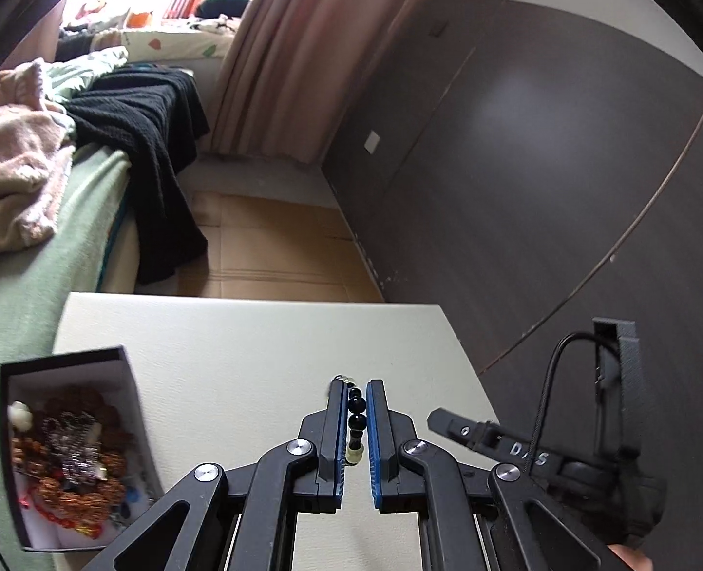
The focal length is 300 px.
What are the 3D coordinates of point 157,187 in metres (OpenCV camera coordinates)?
(-0.404, -0.213, 0.509)

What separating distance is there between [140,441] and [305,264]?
3.048 ft

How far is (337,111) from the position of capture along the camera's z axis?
135.9cm

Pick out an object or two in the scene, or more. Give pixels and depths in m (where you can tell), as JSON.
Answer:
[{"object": "dark panelled wall", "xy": [546, 167], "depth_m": 0.555}, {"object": "pink curtain", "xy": [293, 59], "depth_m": 1.074}, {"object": "bed", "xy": [21, 245]}, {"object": "bracelet", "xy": [355, 422]}, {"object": "open box", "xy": [68, 362]}, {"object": "black knit throw", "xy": [152, 138], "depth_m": 0.460}]

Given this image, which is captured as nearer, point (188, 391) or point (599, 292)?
point (188, 391)

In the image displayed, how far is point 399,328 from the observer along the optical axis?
13.21 inches

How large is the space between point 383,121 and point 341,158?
0.347m

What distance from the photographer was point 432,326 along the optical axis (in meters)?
0.360

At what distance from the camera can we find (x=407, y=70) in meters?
1.007

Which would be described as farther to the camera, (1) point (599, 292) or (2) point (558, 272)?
(2) point (558, 272)

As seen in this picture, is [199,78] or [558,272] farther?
[199,78]

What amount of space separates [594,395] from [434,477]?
62.0 centimetres

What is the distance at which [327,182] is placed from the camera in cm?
155.6

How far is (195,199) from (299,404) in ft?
3.597

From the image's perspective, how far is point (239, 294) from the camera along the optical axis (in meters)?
0.830

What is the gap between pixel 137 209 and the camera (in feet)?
1.642

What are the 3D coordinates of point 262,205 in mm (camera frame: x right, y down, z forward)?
(-367, -335, 1182)

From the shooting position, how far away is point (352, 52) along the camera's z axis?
1101 mm
